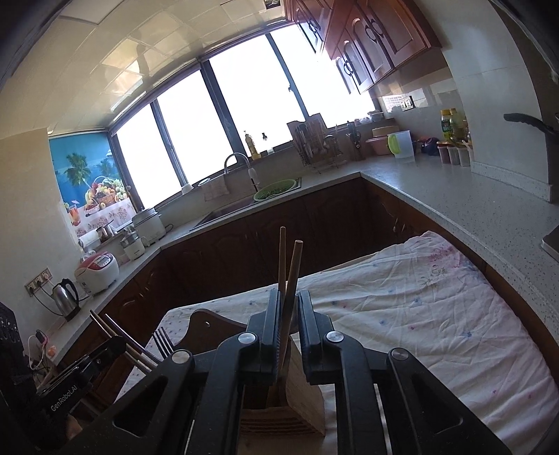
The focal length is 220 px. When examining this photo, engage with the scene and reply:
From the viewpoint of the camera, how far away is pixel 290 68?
144.0 centimetres

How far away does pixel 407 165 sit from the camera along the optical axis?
850 millimetres

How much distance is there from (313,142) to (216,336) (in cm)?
140.7

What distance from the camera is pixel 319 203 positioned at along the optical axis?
1.171m

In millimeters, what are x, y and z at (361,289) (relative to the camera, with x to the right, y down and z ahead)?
(144, 93, 379)

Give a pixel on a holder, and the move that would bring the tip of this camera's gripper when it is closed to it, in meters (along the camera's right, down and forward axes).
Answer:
[300,395], offset (0.013, 0.099, 0.023)

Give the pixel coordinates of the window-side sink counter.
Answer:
[244, 199]

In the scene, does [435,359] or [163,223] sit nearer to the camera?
[435,359]

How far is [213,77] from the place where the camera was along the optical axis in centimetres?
148.8

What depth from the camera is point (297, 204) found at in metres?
1.184

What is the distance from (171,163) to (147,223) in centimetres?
67.3

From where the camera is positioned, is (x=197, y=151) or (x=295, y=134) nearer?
(x=295, y=134)

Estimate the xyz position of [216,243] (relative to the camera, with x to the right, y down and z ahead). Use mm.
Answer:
(-426, 18, 1319)

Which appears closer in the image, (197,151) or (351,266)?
(351,266)

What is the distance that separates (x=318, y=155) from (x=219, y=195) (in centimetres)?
86.8

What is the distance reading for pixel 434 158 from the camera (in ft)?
2.676

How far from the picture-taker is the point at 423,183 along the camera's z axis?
591 millimetres

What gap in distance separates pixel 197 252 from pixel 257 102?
1.348 meters

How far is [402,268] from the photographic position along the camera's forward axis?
37.6 centimetres
